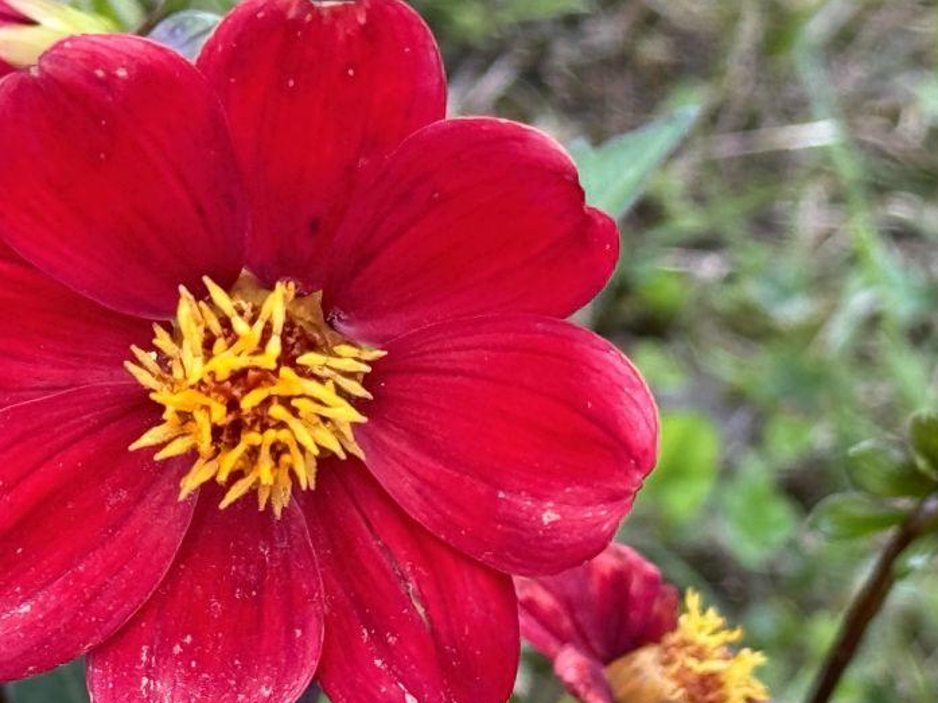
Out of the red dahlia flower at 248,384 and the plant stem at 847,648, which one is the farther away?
The plant stem is the more distant one.

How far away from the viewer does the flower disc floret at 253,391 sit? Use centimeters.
Maybe 18.6 cm.

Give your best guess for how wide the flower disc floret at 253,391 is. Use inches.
0.9 in, roughly.

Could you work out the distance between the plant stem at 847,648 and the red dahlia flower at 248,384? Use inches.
Looks like 3.1 in.

